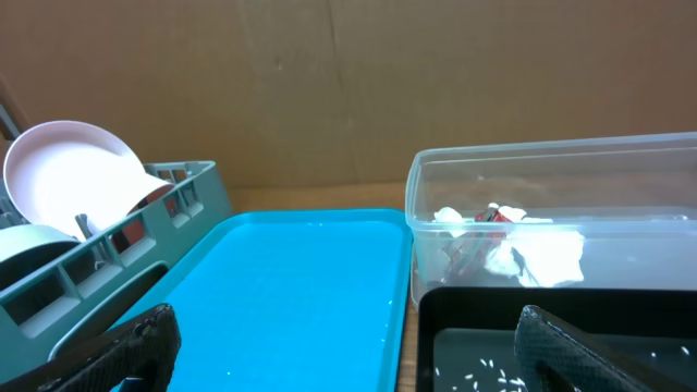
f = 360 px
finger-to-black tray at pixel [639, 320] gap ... 11.8 inches
